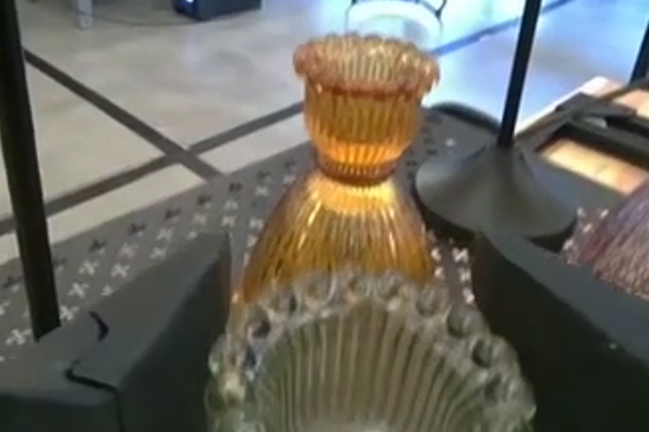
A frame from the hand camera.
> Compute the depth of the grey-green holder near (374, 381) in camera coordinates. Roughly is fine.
4 inches
